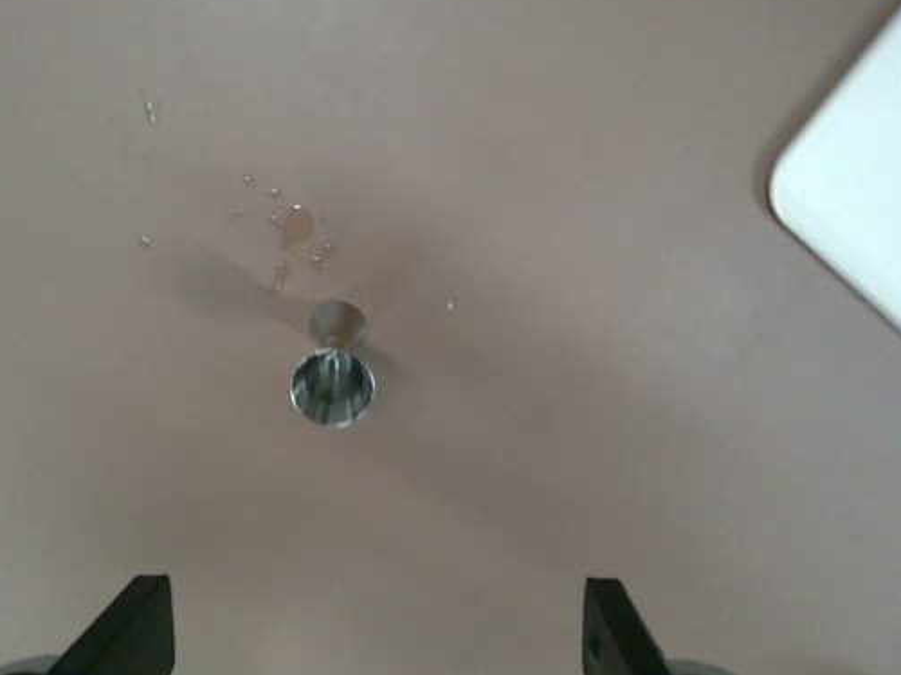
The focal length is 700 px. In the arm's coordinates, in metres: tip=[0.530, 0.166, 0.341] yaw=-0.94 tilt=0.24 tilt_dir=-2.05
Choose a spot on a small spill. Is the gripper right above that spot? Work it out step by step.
Small spill: pixel (282, 265)
Going straight down, the gripper lands at: (351, 295)
Error right in the picture ≈ -0.047 m
Error up in the picture ≈ 0.023 m
Picture right, in the arm's axes = (cos(yaw), sin(yaw)) = (cos(-0.94), sin(-0.94)) = (0.590, -0.808)
Picture up, in the arm's axes = (-sin(yaw), cos(yaw)) = (0.808, 0.590)
Move = error right × picture right + error up × picture up = -0.047 × (0.590, -0.808) + 0.023 × (0.808, 0.590) = (-0.009, 0.052) m
Goal = tip + move = (0.530, 0.166) + (-0.009, 0.052) = (0.521, 0.218) m
Distance to move = √((-0.009)² + 0.052²) = 0.053 m
Lined up (within 0.02 m)? 0.053 ≥ 0.02, so no
